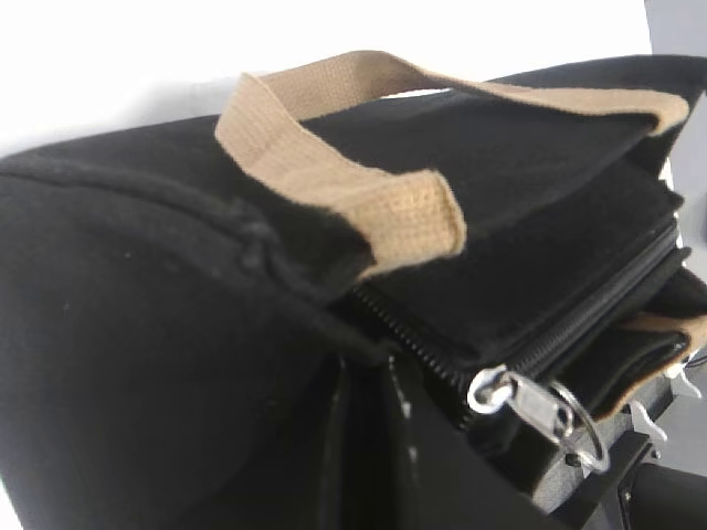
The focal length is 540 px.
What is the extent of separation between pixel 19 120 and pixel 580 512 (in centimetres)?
48.0

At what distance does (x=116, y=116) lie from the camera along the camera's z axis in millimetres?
242

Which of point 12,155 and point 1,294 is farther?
point 12,155

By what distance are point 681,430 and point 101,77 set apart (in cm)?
250.9

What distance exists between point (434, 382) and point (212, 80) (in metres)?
0.211

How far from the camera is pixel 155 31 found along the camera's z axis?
25.3cm

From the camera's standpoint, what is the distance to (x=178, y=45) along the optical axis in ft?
0.851

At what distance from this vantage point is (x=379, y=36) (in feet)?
1.097

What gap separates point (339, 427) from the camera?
86 mm

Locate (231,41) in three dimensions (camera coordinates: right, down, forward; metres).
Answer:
(-0.063, -0.105, 0.275)

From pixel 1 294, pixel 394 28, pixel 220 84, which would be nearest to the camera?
pixel 1 294

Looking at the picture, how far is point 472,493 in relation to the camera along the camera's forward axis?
0.070 metres

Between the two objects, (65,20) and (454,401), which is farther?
(65,20)

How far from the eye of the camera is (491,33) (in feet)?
1.321

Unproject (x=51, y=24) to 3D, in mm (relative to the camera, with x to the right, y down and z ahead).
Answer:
(-127, -94, 227)

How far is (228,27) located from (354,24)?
3.23 inches

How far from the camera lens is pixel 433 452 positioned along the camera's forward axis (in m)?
0.080
